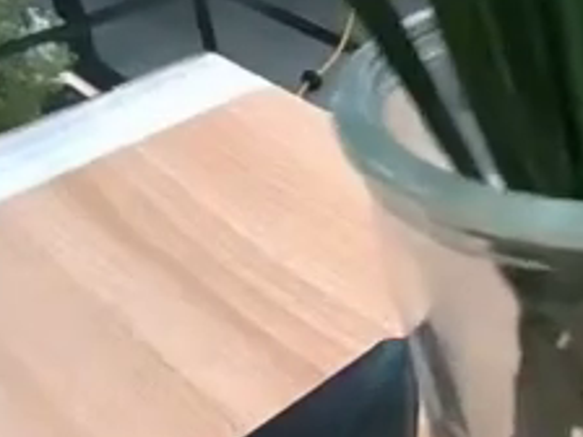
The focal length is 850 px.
1. Give me the range from the camera to point x=532, y=185.
[1] 80 mm
[2] 39 mm
[3] 165 mm
[1] 80 mm
2. Give me the depth of point x=581, y=55.
[1] 71 mm
[2] 127 mm
[1] 71 mm
3. How far is point x=417, y=339 from me, looking through this camera?
[1] 95 mm
[2] 188 mm
[3] 370 mm
[1] 95 mm
4. Range to point x=214, y=417?
[1] 469 mm
[2] 239 mm
[3] 923 mm
[4] 1814 mm
[2] 239 mm
5. Point x=123, y=331 closer than point x=230, y=433?
[1] No
[2] Yes
[1] No
6. Under 200 mm from the camera, point x=391, y=331?
[1] No
[2] Yes
[1] No
7. Length of the straight line joining point x=214, y=417 and point x=123, y=331?
[1] 49 mm
[2] 72 mm
[3] 107 mm
[4] 33 mm
[1] 49 mm
